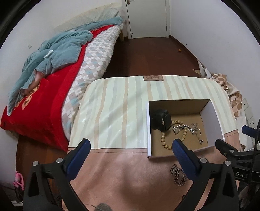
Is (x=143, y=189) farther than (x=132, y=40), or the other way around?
(x=132, y=40)

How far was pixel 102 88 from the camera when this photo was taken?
0.358 m

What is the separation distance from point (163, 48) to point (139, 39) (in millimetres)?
645

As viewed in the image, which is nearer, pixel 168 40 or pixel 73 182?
pixel 73 182

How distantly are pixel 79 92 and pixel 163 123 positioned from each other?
1.059ft

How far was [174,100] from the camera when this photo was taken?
21.3 cm

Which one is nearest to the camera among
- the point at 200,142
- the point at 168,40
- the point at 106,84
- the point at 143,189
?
the point at 143,189

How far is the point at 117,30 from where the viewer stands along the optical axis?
93.9 centimetres

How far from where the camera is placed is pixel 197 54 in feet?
3.317

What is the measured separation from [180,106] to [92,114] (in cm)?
25.9

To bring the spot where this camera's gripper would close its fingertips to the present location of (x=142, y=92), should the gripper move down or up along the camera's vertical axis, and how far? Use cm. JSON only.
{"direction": "up", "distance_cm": 9.4}

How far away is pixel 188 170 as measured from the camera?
64 mm

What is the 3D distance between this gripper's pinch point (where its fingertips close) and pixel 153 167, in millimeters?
137

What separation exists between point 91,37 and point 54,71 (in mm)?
458

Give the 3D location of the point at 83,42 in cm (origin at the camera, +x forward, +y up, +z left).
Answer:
(54.2, 49.3, 34.5)

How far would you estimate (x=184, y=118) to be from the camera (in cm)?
25.7

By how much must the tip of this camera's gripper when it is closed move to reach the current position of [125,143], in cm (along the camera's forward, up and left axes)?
(11.2, -5.1, 1.4)

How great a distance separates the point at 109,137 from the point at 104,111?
84 millimetres

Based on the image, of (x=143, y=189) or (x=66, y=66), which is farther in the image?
(x=66, y=66)

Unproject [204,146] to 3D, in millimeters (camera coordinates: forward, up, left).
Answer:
(204, -100, -202)

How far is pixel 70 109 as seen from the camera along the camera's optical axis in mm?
303

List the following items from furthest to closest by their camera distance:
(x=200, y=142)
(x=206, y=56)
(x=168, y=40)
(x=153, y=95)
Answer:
1. (x=168, y=40)
2. (x=206, y=56)
3. (x=153, y=95)
4. (x=200, y=142)

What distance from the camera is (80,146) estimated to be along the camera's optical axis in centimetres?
8.5

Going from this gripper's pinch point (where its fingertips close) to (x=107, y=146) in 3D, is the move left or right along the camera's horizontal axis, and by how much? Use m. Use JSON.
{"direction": "left", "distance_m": 0.060}

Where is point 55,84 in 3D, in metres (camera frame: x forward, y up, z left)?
(0.344, 0.114, 0.340)

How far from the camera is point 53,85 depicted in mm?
348

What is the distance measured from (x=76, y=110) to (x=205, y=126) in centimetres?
42.0
